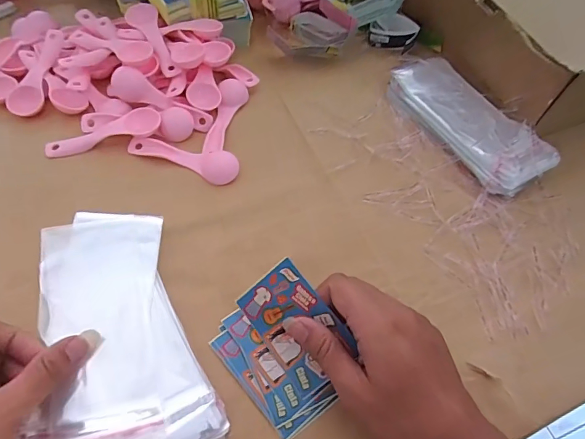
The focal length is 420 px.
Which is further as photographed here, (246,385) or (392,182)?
(392,182)

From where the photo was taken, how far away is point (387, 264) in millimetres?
378

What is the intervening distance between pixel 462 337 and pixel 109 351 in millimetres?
278

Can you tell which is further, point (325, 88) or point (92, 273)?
point (325, 88)

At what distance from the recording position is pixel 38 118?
16.99 inches

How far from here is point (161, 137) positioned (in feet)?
1.394

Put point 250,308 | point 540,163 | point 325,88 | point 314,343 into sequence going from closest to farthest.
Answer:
point 314,343, point 250,308, point 540,163, point 325,88

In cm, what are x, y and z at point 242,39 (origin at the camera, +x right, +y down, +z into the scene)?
(-6.4, -23.1, 53.6)

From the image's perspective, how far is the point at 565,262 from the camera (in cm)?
38.5

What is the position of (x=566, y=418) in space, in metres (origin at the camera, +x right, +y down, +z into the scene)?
(0.796, 0.580, 1.216)

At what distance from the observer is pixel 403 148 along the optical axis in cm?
44.8

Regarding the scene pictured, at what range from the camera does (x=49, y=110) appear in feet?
1.434

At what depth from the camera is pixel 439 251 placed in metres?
0.386

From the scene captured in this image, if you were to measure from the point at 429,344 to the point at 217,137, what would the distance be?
0.283 meters

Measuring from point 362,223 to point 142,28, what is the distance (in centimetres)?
32.9

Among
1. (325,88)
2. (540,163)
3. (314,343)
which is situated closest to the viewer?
(314,343)

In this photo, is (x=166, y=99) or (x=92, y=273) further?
(x=166, y=99)

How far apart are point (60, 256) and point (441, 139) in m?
0.385

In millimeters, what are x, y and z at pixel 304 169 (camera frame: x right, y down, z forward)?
(13, -51, 425)

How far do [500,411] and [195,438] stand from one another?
0.744 ft

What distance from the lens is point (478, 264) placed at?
380 millimetres

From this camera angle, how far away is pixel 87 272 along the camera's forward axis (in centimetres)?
33.4

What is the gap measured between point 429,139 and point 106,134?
339 mm
